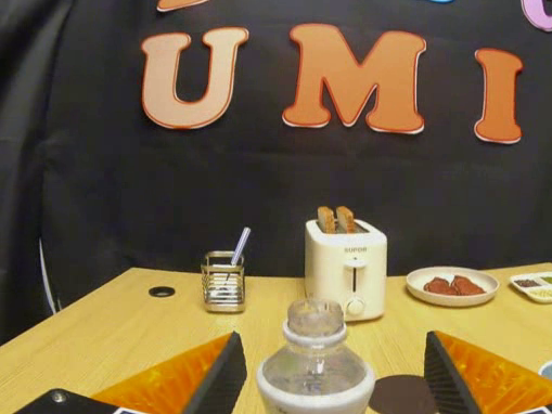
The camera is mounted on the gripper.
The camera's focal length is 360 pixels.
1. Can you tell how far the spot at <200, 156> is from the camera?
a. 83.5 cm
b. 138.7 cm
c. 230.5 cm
a. 83.5 cm
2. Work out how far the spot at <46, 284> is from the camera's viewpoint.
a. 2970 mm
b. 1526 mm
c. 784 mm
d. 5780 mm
c. 784 mm
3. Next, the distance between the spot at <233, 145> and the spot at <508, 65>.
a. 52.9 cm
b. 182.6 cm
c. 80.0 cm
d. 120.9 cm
c. 80.0 cm
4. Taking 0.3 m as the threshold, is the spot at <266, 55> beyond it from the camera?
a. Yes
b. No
a. Yes
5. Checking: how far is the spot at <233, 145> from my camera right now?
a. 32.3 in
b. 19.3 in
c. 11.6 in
a. 32.3 in
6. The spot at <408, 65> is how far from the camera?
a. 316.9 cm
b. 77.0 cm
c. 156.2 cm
b. 77.0 cm
